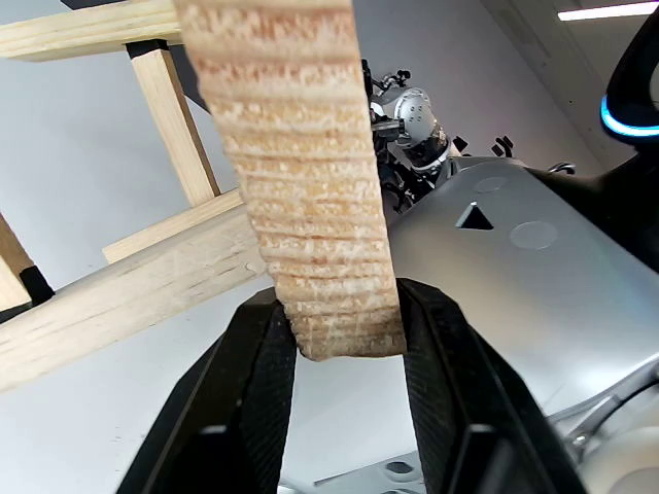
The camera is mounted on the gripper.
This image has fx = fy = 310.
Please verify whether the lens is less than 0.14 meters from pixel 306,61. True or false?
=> true
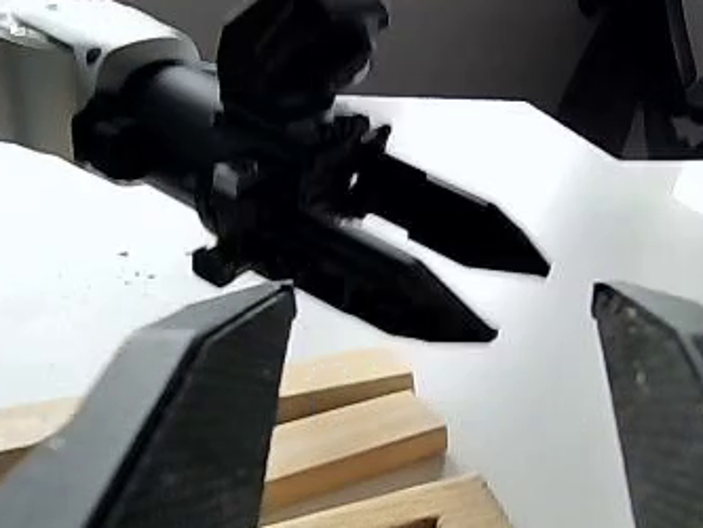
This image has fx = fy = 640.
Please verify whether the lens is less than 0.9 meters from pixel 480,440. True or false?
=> true
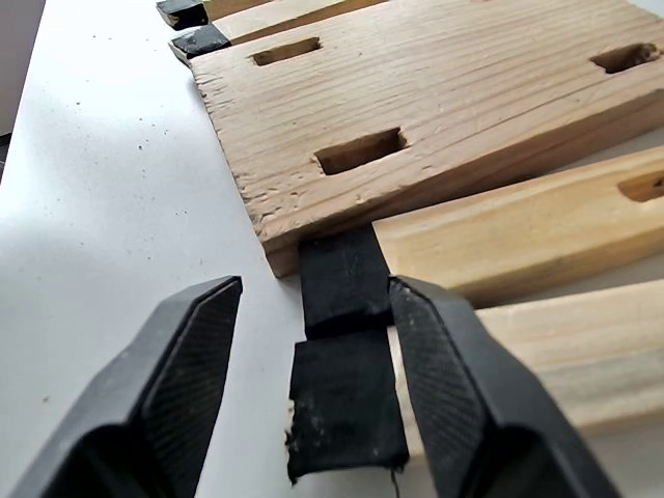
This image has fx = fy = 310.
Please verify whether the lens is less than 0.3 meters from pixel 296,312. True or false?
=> true
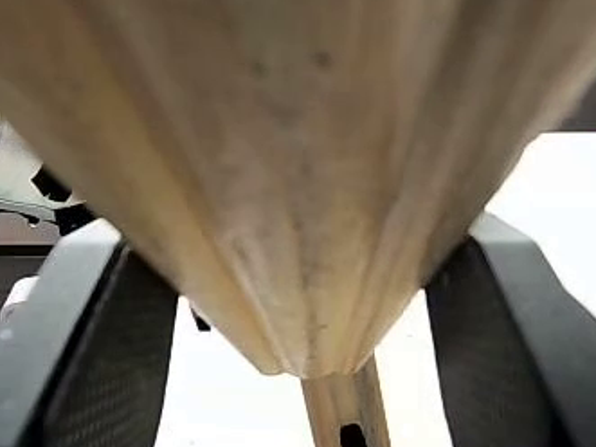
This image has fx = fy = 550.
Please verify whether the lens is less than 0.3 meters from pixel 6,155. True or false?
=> false
